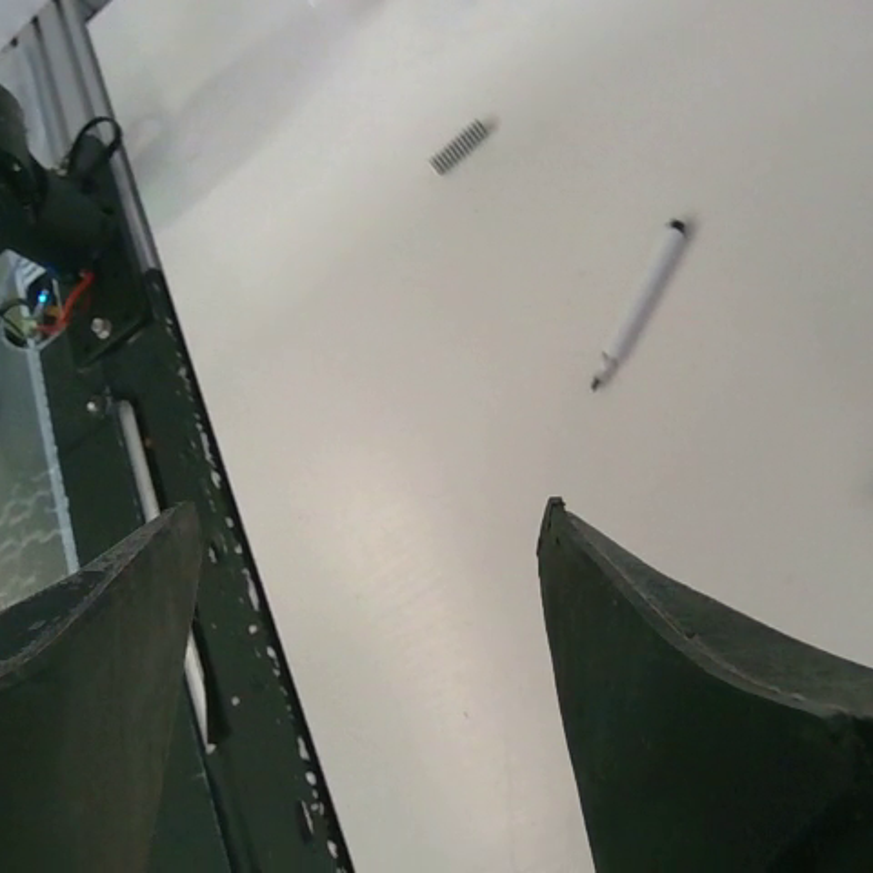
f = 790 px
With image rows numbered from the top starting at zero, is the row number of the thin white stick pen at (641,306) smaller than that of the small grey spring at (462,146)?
No

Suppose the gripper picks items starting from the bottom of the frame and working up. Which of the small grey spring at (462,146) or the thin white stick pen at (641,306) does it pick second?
The small grey spring

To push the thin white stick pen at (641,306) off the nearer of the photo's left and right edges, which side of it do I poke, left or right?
Left

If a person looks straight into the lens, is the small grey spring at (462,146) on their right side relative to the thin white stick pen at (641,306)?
Yes

